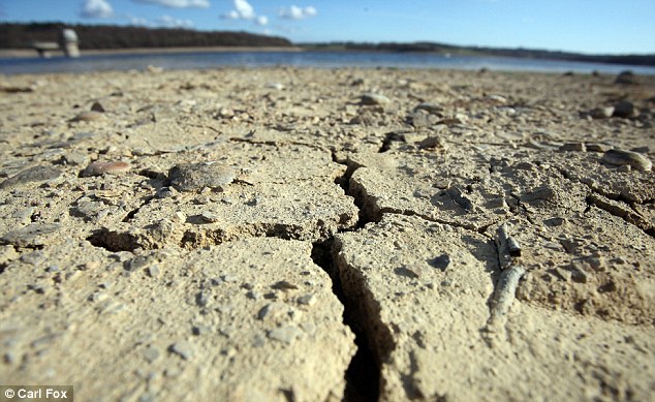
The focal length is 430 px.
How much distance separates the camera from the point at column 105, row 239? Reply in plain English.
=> The camera is 34.2 cm from the point at column 105, row 239.
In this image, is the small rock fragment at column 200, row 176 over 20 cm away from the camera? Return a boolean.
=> True
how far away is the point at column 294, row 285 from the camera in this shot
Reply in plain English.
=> Roughly 29.4 cm from the viewpoint.
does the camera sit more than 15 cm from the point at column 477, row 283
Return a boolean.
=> True
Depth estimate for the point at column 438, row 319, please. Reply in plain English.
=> The depth is 27.2 cm.
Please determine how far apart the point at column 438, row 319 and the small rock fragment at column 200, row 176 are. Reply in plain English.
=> ~27.0 cm
